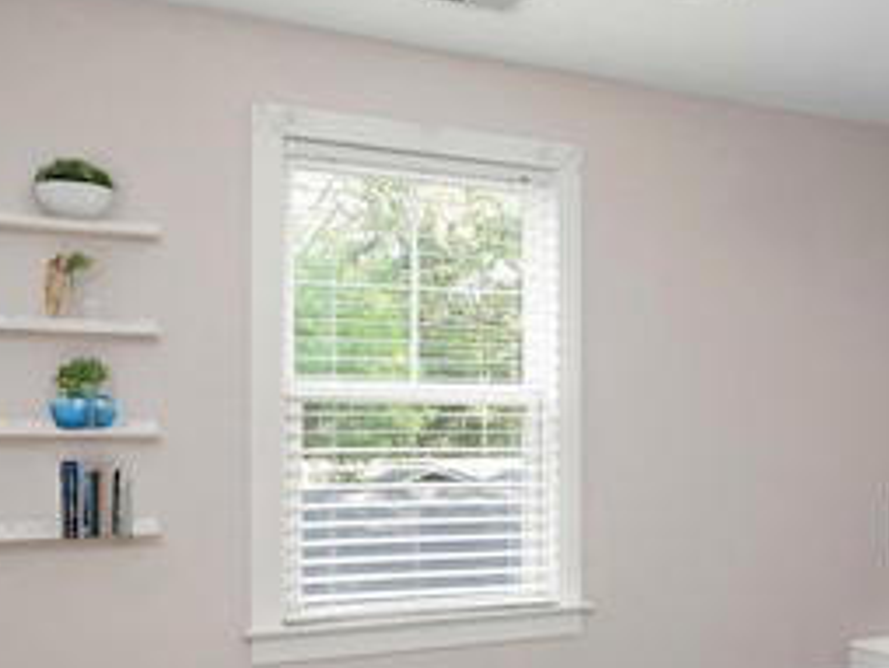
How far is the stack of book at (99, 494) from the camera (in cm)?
344.9
